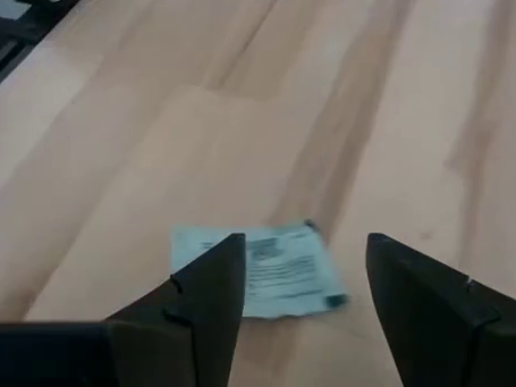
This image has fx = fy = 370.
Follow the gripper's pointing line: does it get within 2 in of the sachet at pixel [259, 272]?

Yes.

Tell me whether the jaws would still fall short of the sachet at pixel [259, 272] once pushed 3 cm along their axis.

No.

